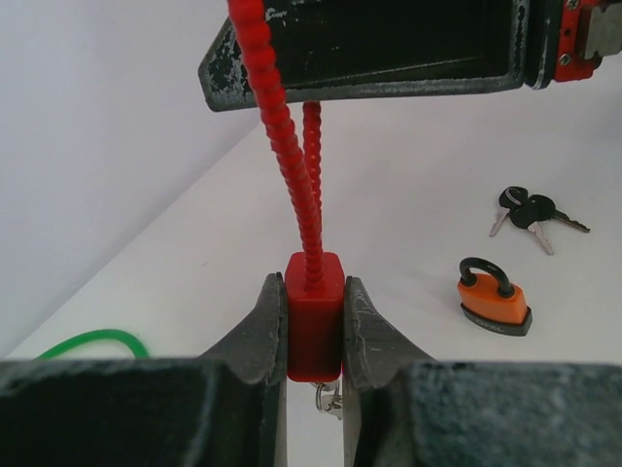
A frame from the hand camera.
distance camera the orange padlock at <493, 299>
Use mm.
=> 271 mm
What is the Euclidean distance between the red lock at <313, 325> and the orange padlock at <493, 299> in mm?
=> 193 mm
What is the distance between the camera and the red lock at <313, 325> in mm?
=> 120 mm
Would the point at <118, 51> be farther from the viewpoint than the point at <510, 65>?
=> yes
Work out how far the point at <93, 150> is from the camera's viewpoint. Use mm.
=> 563 mm
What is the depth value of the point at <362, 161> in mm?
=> 495 mm
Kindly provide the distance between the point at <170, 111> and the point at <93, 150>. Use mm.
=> 117 mm
